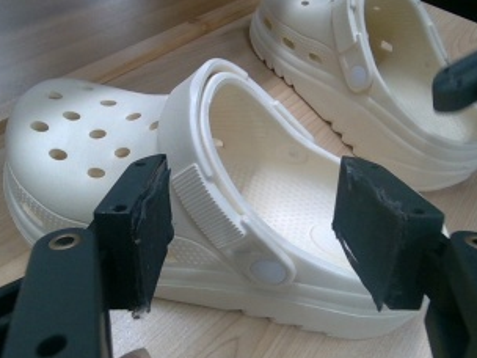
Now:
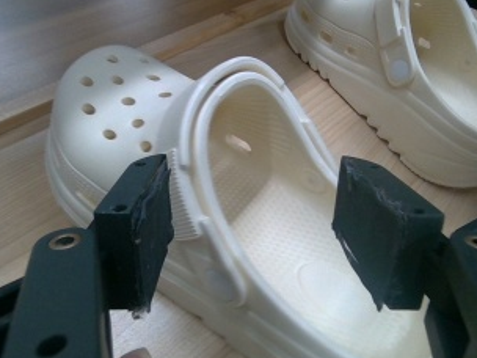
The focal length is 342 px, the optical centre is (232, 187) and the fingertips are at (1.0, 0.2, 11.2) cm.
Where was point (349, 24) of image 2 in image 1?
[309, 30]
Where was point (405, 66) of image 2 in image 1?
[363, 72]
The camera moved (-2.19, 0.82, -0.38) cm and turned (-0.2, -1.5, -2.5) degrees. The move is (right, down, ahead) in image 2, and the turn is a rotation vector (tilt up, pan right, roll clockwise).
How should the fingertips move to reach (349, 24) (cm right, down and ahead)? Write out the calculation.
In image 1: (309, 30)
Lens distortion: small
Corrected for the turn = (309, 30) rotated by (0.2, 1.5, 2.5) degrees = (325, 31)
Shift in x = 325 − 349 = -24 px
Pixels from centre = 325 − 232 = 93 px
Depth = (focal length × move right − pixels from centre × move ahead) / shift = (342 × (-2.19) − 93 × (-0.38)) / (-24) = (-748.98 − (-35.34)) / (-24) = -713.64 / (-24) = 29.7 cm
Right of the camera = (x − centre x) × depth / focal length = (349 − 232) × 29.7 / 342 = 10.2 cm
Down from the camera = (y − centre y) × depth / focal length = (24 − 187) × 29.7 / 342 = -14.2 cm
From the fingertips = (right, down, depth) − fingertips = (10.2, -14.2, 29.7) − (1.0, 0.2, 11.2) = (9.2, -14.4, 18.5) cm
Is that point where the fingertips would close? no
